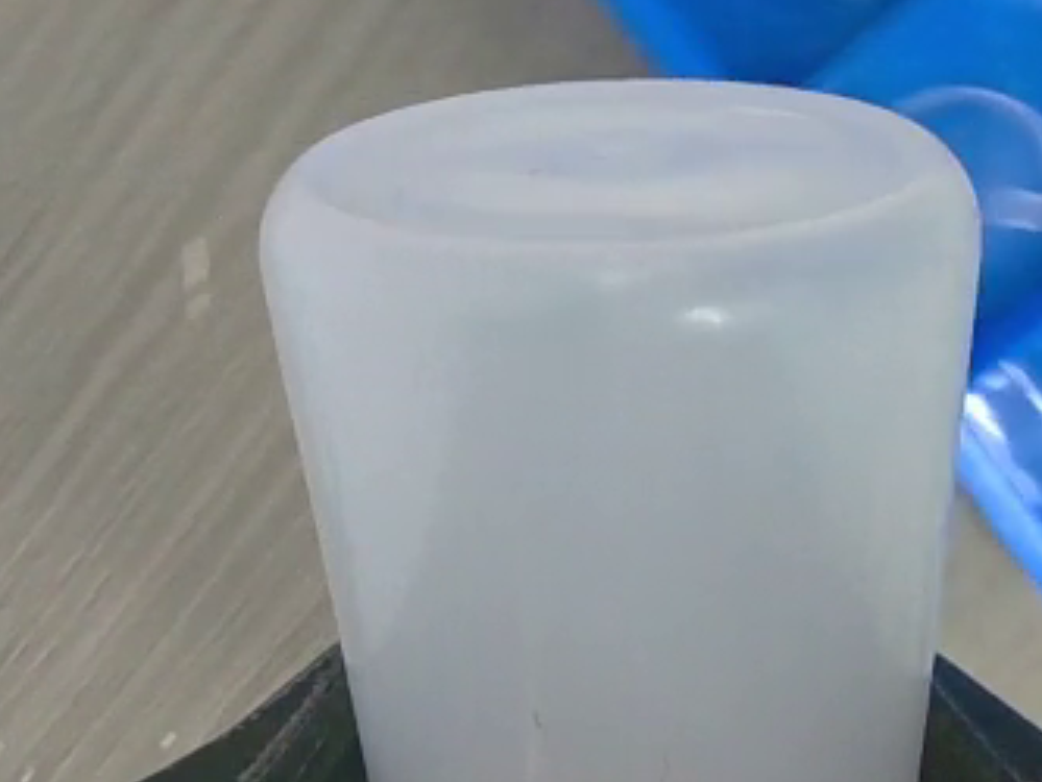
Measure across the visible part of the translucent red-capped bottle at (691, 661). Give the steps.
Real span ≈ 5.1 cm
Opposite edges: (345, 661), (930, 661)
Apparent span = 930 - 345 = 585 px
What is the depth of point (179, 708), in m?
0.42
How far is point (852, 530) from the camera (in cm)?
9.3
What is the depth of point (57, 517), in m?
0.41
